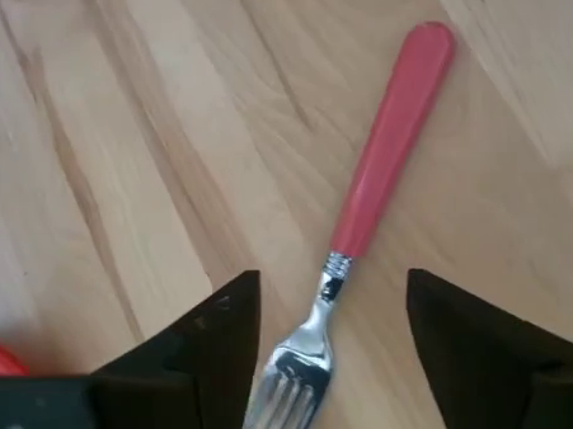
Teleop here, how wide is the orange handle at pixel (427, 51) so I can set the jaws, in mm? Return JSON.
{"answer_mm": 18}
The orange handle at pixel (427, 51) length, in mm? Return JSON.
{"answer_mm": 99}
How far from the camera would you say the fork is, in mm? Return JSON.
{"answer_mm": 173}
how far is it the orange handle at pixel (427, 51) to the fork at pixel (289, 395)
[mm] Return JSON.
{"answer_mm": 152}
